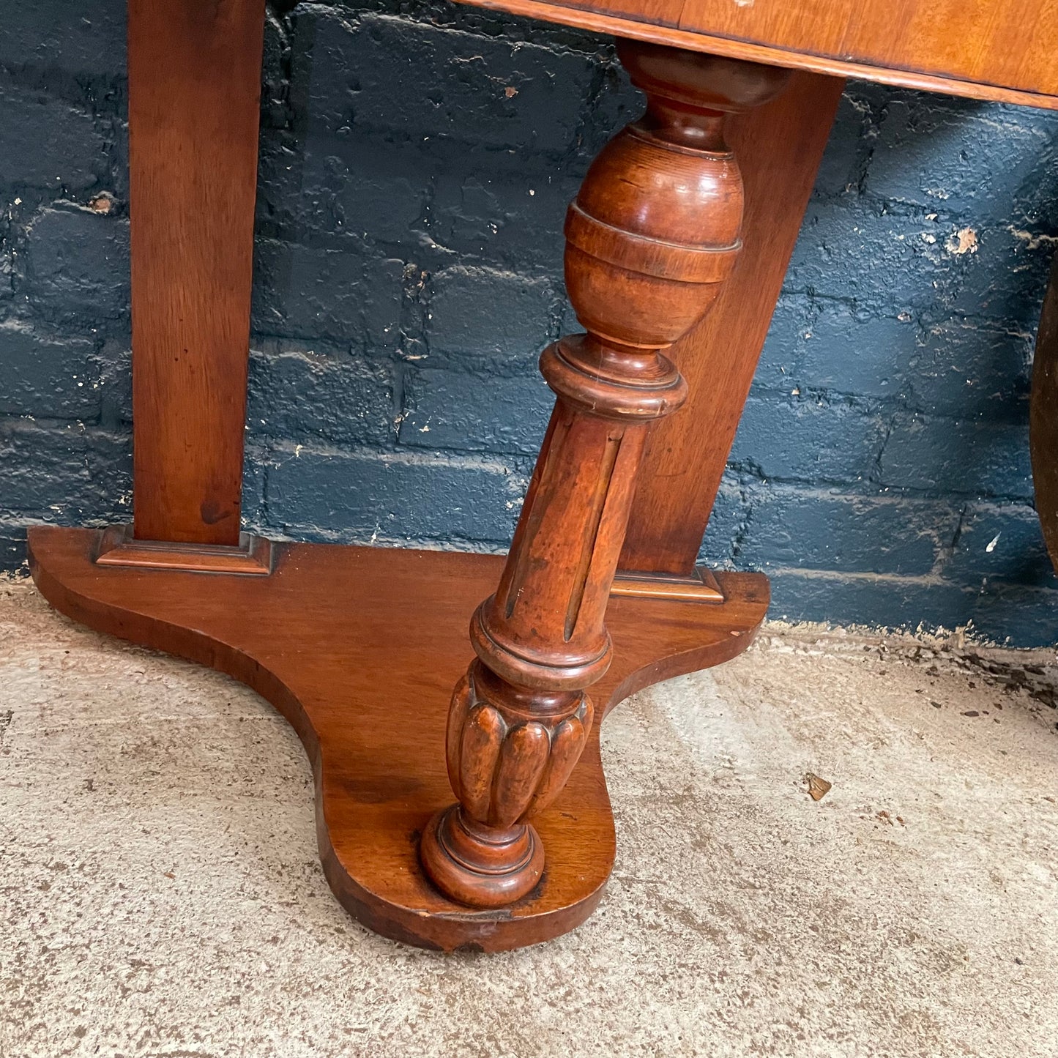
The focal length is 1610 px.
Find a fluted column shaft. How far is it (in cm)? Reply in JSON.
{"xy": [592, 459], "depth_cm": 85.2}
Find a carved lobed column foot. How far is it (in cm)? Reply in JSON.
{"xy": [482, 859], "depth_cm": 96.5}
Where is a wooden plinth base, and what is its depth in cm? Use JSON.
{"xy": [395, 701], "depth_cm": 111.9}
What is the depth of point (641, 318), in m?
0.821
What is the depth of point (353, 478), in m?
1.280
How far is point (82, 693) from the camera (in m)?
1.136
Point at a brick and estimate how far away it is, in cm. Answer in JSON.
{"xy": [435, 83], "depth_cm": 112.5}
